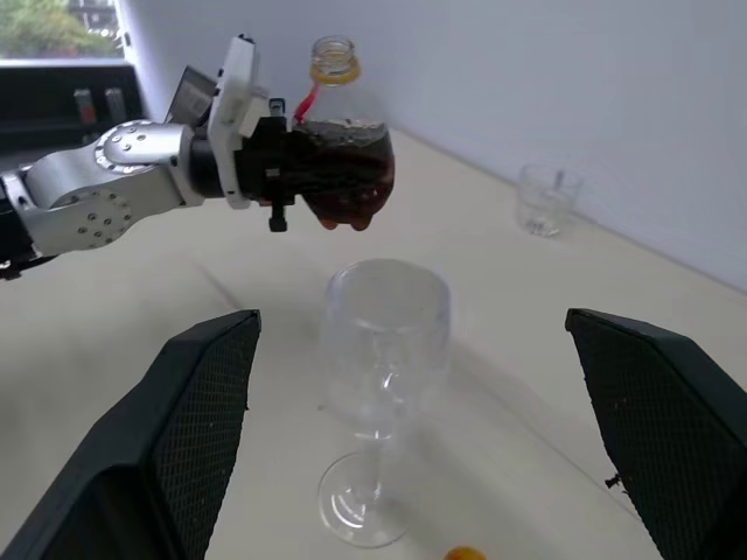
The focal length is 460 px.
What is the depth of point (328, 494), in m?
0.315
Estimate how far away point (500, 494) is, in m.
0.324
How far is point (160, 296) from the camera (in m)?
0.463
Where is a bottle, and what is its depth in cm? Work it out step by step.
Pixel: (341, 117)
Edges: (326, 38), (358, 230)
Size in pixels = sqrt((358 - 326)^2 + (230 - 38)^2) = 195 px
True size: about 13.5 cm
Depth = focal length * true size / size in pixels = 460 * 13.5 / 195 = 31.8 cm
